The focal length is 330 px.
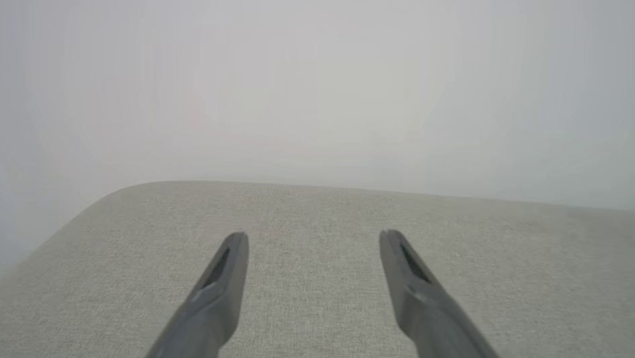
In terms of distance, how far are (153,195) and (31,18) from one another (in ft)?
1.147

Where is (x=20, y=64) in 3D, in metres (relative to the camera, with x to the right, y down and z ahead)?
(-0.488, -0.189, 0.512)

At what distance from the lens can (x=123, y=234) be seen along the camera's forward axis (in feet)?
1.189

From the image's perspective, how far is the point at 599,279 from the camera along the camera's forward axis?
285 millimetres

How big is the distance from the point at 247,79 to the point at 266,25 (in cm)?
8.6

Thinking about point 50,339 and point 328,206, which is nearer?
point 50,339

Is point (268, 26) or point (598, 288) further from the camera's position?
point (268, 26)

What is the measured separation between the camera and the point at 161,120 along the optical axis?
0.560 metres

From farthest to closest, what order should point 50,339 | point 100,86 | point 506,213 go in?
point 100,86
point 506,213
point 50,339

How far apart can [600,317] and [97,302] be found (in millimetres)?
418

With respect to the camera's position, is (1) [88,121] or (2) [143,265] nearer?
(2) [143,265]

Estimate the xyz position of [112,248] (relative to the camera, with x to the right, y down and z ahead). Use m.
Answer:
(-0.220, 0.074, 0.339)

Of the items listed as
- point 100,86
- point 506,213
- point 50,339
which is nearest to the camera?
point 50,339

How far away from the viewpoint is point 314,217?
0.384 m

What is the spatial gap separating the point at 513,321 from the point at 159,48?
57.5cm

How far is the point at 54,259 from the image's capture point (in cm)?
32.0

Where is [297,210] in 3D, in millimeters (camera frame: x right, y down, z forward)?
(-27, 39, 400)

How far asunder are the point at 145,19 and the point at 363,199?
42.4 cm

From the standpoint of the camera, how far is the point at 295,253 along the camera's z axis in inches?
12.80

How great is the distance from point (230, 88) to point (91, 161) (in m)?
0.303

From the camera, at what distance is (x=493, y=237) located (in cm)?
34.3

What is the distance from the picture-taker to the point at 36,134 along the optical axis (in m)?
0.562

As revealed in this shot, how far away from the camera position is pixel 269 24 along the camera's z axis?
0.494 metres
